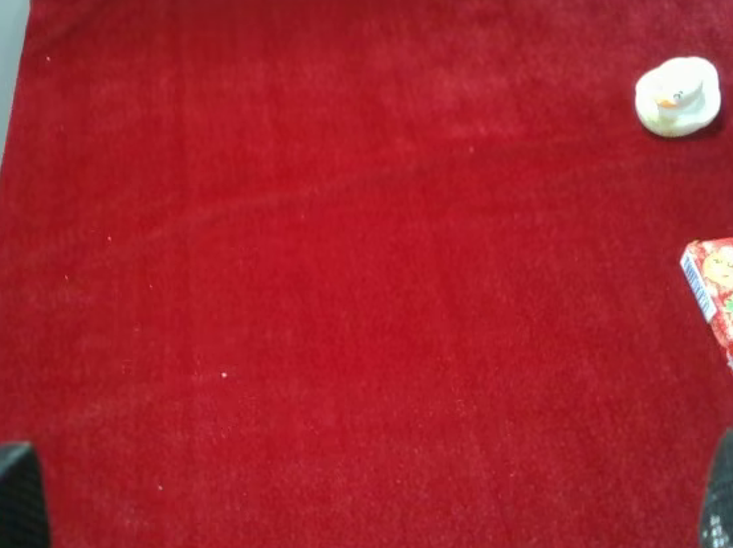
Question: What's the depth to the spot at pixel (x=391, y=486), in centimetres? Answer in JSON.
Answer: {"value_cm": 37.0}

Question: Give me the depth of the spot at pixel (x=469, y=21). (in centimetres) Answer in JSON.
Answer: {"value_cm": 54.1}

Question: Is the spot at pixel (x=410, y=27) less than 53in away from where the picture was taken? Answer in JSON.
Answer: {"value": true}

